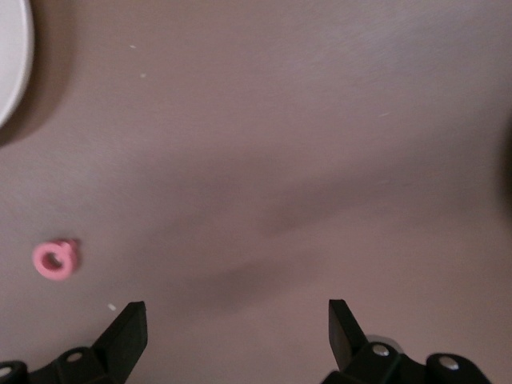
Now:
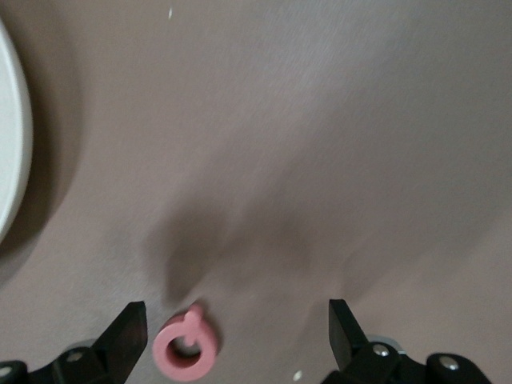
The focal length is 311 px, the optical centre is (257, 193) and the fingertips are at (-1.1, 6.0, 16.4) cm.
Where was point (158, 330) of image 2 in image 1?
[43, 241]
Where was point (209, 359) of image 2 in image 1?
[66, 273]
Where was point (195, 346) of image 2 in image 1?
[61, 262]
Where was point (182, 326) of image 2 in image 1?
[58, 248]
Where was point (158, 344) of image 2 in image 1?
[39, 251]
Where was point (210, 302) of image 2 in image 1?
[83, 243]
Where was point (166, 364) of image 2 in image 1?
[40, 264]
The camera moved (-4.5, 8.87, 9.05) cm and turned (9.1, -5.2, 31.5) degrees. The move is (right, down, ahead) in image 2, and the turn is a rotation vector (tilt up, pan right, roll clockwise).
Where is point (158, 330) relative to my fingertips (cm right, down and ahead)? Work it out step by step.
Match in image 1: (43, 241)
Lens distortion: small
Without the rotation = (43, 241) rotated by (-9.1, 5.2, -31.5) degrees = (138, 388)
Shift in y = 388 - 330 = 58 px
Pixels from centre = 388 - 193 = 195 px
Depth = (focal length * move down - pixels from centre * move ahead) / shift = (311 * 8.87 - 195 * 9.05) / 58 = (2758.57 - 1764.75) / 58 = 993.82 / 58 = 17.1 cm
Right of the camera = (x - centre x) * depth / focal length = (158 - 257) * 17.1 / 311 = -5.4 cm
Down from the camera = (y - centre y) * depth / focal length = (330 - 193) * 17.1 / 311 = 7.5 cm
Offset = (right, down, depth) - fingertips = (-5.4, 7.5, 17.1) - (-1.1, 6.0, 16.4) = (-4.3, 1.5, 0.7) cm
Between the fingers? maybe
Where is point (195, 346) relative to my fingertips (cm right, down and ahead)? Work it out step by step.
Match in image 1: (61, 262)
Lens distortion: small
Without the rotation = (61, 262) rotated by (-9.1, 5.2, -31.5) degrees = (163, 399)
Shift in y = 399 - 346 = 53 px
Pixels from centre = 399 - 193 = 206 px
Depth = (focal length * move down - pixels from centre * move ahead) / shift = (311 * 8.87 - 206 * 9.05) / 53 = (2758.57 - 1864.3) / 53 = 894.27 / 53 = 16.9 cm
Right of the camera = (x - centre x) * depth / focal length = (195 - 257) * 16.9 / 311 = -3.4 cm
Down from the camera = (y - centre y) * depth / focal length = (346 - 193) * 16.9 / 311 = 8.3 cm
Offset = (right, down, depth) - fingertips = (-3.4, 8.3, 16.9) - (-1.1, 6.0, 16.4) = (-2.3, 2.3, 0.5) cm
Between the fingers? no
